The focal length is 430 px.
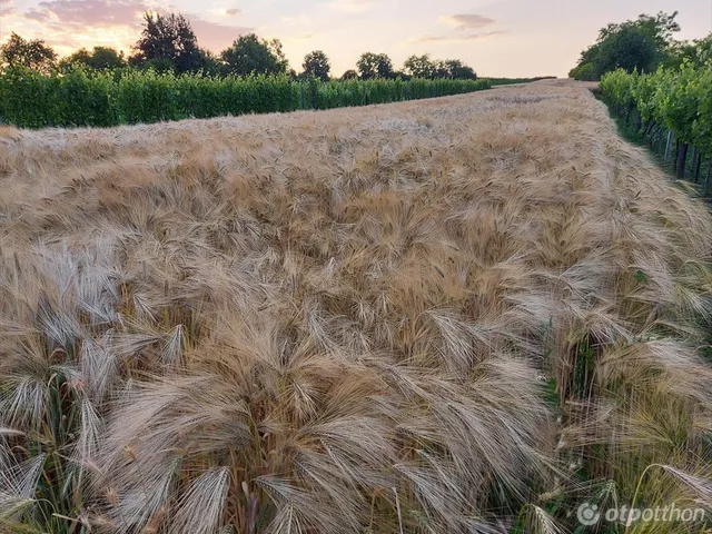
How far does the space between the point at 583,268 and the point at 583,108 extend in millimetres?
16531

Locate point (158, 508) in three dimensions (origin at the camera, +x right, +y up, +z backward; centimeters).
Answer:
(-48, -59, -105)

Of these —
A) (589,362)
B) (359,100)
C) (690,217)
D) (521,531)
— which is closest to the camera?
(521,531)

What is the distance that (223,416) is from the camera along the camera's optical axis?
1.18 m

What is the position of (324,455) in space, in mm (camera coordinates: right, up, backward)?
(-83, -496, -1143)

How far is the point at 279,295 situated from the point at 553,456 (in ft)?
3.95

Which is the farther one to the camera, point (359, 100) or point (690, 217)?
point (359, 100)

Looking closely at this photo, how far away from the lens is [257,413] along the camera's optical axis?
50.5 inches

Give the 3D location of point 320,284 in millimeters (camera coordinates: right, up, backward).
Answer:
(-163, -80, -2016)

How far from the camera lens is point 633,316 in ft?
6.70

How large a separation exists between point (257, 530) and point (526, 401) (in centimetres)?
89

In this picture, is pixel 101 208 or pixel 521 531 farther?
pixel 101 208

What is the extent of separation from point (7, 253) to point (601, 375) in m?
2.74

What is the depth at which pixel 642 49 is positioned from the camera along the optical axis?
238 ft

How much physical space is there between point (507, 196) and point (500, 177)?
63cm

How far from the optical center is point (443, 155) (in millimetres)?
5277

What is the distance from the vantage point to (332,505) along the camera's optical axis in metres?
1.11

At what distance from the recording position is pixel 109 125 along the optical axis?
19.4 metres

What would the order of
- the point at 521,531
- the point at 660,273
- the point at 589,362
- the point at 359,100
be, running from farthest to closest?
1. the point at 359,100
2. the point at 660,273
3. the point at 589,362
4. the point at 521,531

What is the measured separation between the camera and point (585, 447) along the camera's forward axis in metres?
1.47

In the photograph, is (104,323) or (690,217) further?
(690,217)

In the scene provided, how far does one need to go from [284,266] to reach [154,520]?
1366 millimetres

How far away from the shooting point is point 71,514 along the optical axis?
1204 millimetres
